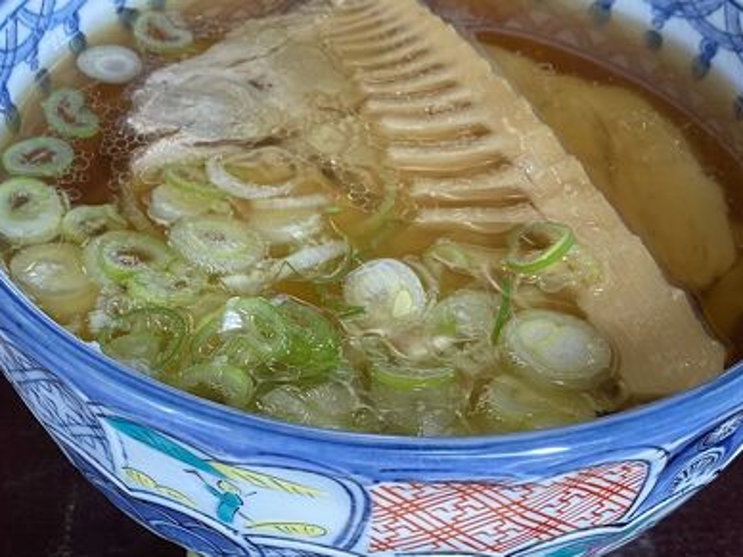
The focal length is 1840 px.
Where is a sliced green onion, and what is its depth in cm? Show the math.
Pixel: (527, 406)
Edge pixels: (477, 404), (594, 410)
Apparent span = sqrt((594 - 477)^2 + (410 - 404)^2) = 117 px
Real span ≈ 2.3 cm
Distance = focal length * real span / apparent span = 1840 * 2.3 / 117 = 36.2 cm
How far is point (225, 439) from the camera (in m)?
0.31
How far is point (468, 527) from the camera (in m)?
0.33
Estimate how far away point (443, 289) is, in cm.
38.8
